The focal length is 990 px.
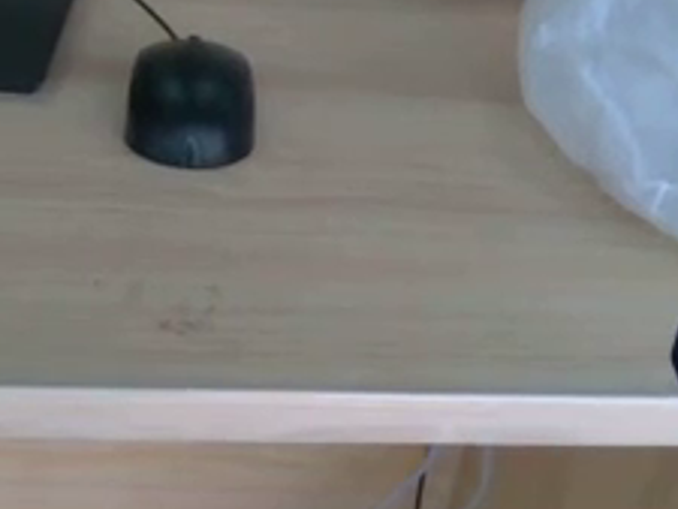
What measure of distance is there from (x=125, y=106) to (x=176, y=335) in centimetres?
17.3

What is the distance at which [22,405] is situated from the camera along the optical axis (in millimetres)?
246

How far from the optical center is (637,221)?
39.0cm

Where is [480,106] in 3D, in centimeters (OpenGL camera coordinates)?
(6.4, 6.7, -47.6)

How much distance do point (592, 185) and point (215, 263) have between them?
17.4cm

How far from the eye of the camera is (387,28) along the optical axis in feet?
1.820

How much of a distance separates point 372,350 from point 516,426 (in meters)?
0.046

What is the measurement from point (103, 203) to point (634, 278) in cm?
18.7

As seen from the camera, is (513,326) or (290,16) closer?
(513,326)

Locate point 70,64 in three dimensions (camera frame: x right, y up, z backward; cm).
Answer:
(-12.6, 8.8, -45.6)

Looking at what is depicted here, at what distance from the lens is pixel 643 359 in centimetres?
30.2

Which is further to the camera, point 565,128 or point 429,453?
point 429,453

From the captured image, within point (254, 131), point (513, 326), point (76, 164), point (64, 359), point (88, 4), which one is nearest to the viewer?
point (64, 359)

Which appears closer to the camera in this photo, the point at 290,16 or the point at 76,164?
the point at 76,164

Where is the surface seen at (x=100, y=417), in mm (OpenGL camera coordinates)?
(-63, -43, -251)

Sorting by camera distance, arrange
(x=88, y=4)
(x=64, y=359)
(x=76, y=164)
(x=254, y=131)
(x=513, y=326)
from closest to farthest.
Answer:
(x=64, y=359) → (x=513, y=326) → (x=76, y=164) → (x=254, y=131) → (x=88, y=4)

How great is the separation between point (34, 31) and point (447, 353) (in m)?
0.281

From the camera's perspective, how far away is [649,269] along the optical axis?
0.357 meters

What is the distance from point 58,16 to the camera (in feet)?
1.585

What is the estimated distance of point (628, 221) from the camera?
1.277ft

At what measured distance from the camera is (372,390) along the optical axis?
266 millimetres

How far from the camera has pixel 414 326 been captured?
30.2cm

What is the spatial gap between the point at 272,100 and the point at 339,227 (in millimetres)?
117
